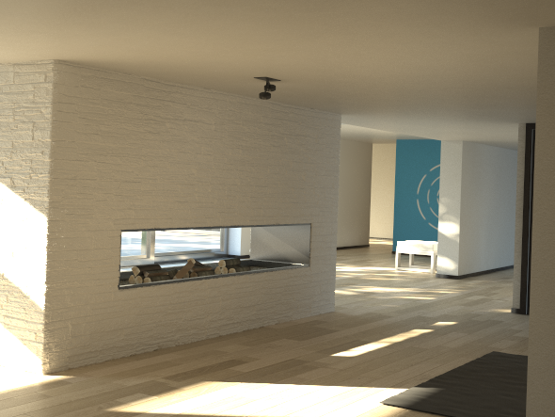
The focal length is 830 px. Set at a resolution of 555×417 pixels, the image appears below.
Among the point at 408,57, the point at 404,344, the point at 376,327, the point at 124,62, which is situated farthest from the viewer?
the point at 376,327

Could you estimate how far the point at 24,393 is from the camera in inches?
186

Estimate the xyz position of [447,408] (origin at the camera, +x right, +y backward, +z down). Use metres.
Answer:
(0.94, -4.68, 1.11)

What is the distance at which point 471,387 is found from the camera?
206 inches

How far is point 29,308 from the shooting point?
523 cm

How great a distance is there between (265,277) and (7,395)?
9.74 feet

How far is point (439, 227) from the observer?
11916mm

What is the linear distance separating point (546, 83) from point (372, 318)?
15.1 ft

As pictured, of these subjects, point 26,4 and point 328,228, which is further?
point 328,228

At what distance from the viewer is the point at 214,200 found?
21.5 feet

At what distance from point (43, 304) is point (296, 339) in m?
2.27

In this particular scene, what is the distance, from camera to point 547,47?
3.62m

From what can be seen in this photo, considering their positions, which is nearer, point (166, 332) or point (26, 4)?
point (26, 4)

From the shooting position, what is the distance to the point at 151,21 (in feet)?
12.4

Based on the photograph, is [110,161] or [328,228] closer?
[110,161]

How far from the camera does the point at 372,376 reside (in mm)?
5474

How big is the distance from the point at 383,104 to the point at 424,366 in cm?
236

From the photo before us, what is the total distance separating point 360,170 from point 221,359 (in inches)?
465

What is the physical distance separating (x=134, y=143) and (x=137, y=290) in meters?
1.03

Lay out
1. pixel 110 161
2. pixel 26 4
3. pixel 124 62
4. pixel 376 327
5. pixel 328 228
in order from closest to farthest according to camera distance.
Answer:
1. pixel 26 4
2. pixel 124 62
3. pixel 110 161
4. pixel 376 327
5. pixel 328 228

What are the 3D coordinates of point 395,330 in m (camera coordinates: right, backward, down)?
(1.03, -7.30, 1.06)

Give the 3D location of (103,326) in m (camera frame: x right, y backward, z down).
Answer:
(-1.16, -5.60, 0.79)

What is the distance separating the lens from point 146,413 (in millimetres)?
4409
